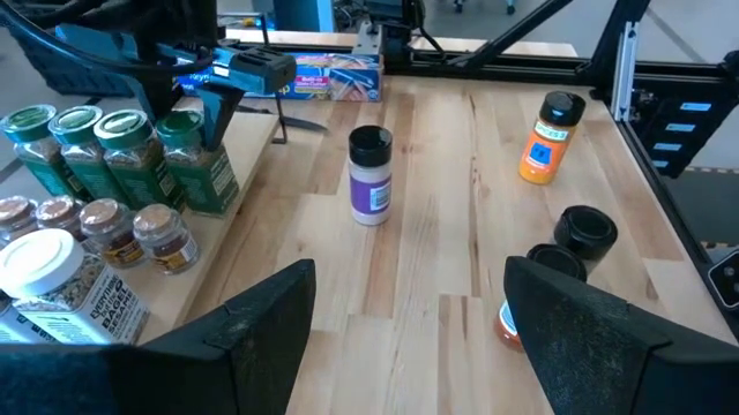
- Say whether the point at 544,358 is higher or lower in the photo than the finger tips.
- The point at 544,358 is lower in the photo.
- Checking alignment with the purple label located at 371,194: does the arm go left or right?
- That's left.
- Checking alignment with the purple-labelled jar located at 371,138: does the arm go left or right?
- That's left.
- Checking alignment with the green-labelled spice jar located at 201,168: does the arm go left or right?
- That's left.
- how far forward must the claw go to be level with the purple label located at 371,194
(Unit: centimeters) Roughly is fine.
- 29 centimeters forward.
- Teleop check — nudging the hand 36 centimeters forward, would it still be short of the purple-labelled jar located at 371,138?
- no
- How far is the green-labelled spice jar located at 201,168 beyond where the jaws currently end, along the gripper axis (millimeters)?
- That'd be 241 millimeters.
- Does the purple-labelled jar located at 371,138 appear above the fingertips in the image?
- Yes.
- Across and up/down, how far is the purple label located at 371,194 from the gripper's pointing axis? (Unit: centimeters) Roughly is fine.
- It's 1 centimeter left and 7 centimeters down in the gripper's frame.
